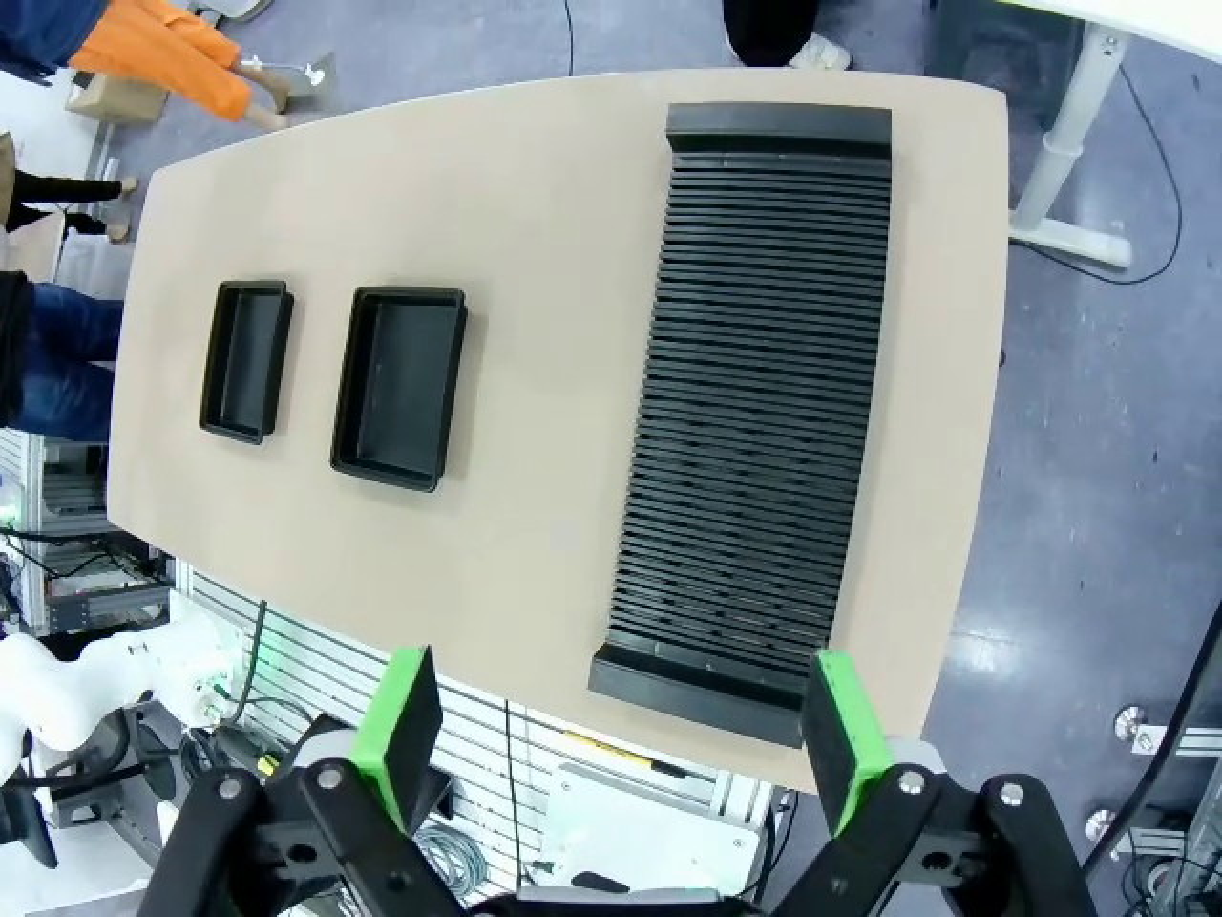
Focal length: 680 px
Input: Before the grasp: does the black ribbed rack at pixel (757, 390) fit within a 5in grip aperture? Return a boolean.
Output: false
